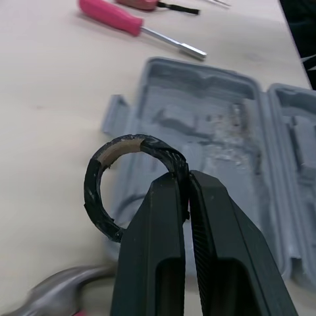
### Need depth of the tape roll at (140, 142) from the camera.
9.7 cm

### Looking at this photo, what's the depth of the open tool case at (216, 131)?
22.7 cm

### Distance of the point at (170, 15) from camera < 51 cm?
yes

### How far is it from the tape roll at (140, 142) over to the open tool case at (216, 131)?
14.4 cm

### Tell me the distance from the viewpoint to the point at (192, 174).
9.0 cm

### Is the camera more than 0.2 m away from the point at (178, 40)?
yes

